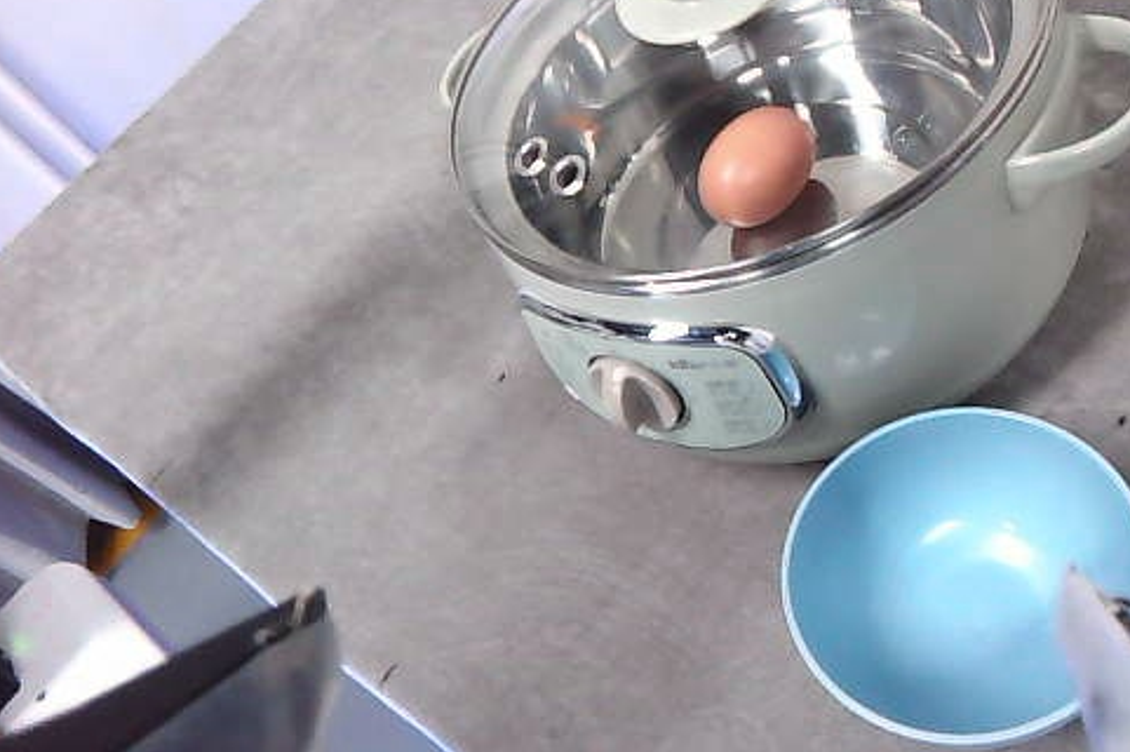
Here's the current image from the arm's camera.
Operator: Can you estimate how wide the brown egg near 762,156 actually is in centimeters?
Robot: Around 5.6 centimeters.
